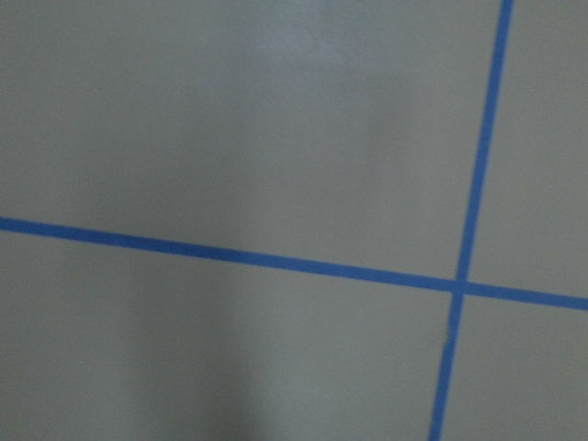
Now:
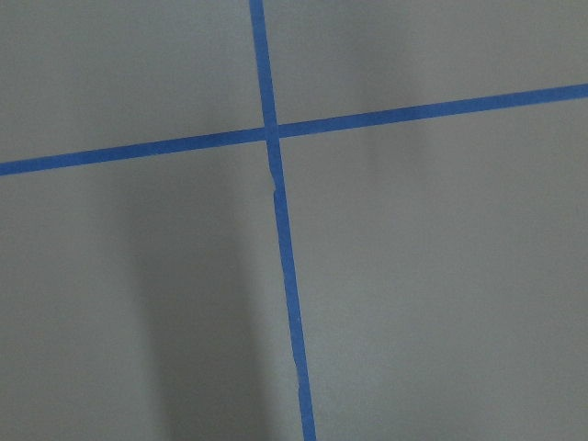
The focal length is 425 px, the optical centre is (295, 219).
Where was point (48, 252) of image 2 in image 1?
[221, 351]
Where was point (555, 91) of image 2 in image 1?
out of view
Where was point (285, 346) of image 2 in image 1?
out of view
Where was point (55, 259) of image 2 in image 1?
[226, 360]
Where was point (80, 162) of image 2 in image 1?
[281, 271]
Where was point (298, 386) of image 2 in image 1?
out of view
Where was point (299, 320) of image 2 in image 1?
out of view
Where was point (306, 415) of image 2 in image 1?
out of view
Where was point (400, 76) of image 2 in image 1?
out of view
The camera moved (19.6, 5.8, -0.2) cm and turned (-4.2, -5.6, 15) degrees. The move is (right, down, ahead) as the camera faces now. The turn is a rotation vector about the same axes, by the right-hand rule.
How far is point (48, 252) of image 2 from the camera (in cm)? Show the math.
Same point in image 1: (221, 351)
Lens distortion: small
Corrected for the turn = (221, 351) rotated by (4.2, 5.6, -15) degrees = (295, 326)
Disparity in x = 295 - 48 = 247 px
Pixels from centre = 295 - 295 = 0 px
Depth = (focal length · move right - pixels from centre · move ahead) / disparity = (425 · 19.6 - 0 · (-0.2)) / 247 = (8330 - 0) / 247 = 8330 / 247 = 33.7 cm
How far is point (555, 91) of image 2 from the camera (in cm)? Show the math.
Same point in image 1: out of view, so can't triangulate
Depth by eye ≈ 31.6 cm
